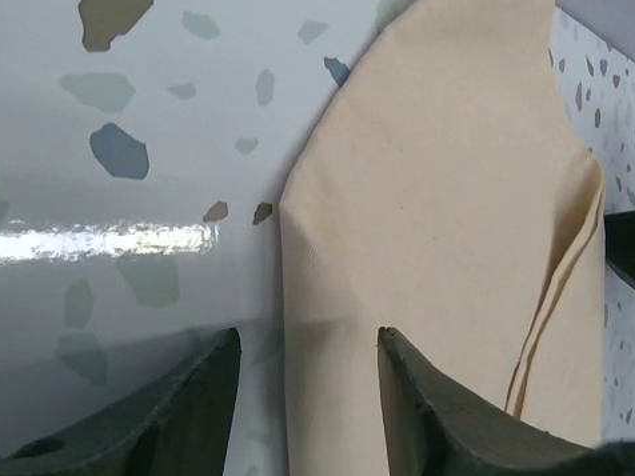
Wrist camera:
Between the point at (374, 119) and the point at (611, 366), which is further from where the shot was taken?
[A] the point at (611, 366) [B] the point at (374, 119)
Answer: A
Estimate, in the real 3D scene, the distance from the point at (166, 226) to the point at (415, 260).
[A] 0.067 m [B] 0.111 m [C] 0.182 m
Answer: B
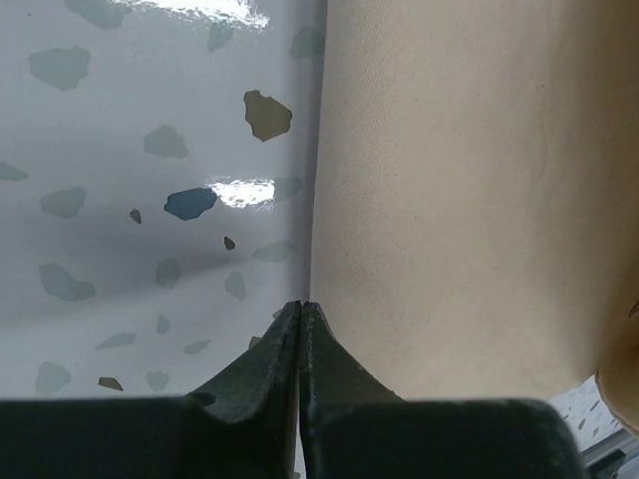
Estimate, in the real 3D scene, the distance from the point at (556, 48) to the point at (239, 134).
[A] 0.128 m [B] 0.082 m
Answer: A
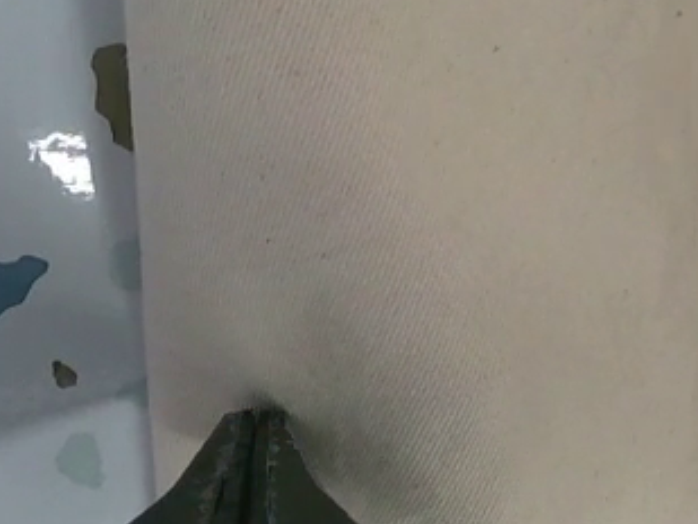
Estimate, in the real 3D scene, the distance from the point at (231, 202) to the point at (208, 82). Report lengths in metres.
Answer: 0.021 m
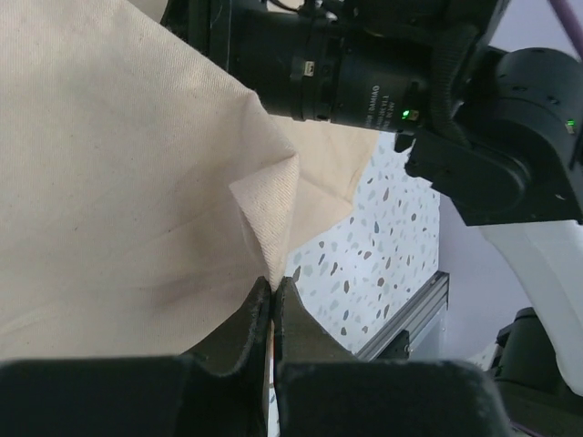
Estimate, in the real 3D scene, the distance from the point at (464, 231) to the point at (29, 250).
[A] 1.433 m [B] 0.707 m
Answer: B
